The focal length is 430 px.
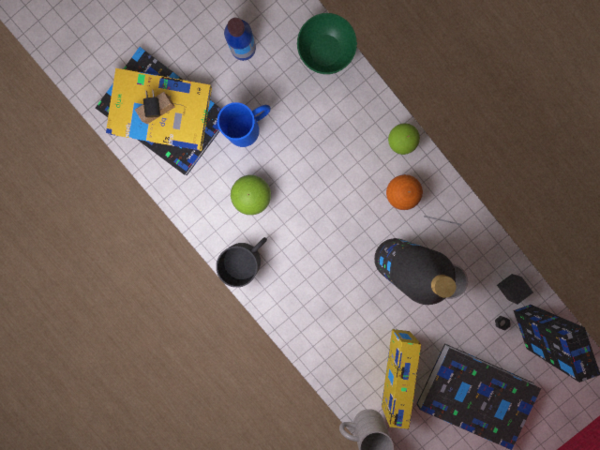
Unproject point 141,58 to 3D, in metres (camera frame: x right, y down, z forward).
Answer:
(-0.323, -0.338, 0.865)

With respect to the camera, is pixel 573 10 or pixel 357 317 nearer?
pixel 357 317

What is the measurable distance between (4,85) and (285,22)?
4.164 feet

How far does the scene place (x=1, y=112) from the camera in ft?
5.171

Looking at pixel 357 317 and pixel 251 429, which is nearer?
pixel 357 317

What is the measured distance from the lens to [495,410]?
0.894 meters

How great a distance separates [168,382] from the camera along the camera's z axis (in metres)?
1.628

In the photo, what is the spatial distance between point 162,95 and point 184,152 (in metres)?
0.118

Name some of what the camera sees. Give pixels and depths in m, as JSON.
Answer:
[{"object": "mug", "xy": [239, 263], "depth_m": 0.902}, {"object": "book", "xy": [169, 125], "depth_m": 0.853}, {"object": "bottle", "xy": [240, 38], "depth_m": 0.795}]

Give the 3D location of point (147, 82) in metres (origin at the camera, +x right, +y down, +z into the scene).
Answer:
(-0.303, -0.285, 0.848)

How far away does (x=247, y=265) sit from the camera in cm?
90.2

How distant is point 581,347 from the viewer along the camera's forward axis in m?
0.741

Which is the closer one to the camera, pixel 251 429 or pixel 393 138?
pixel 393 138

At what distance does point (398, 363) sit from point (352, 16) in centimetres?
127.1

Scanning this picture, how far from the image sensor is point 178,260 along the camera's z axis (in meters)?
1.606

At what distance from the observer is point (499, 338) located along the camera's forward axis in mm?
916

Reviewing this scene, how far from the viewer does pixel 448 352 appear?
2.913 feet

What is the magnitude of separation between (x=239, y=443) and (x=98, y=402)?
56.2 cm
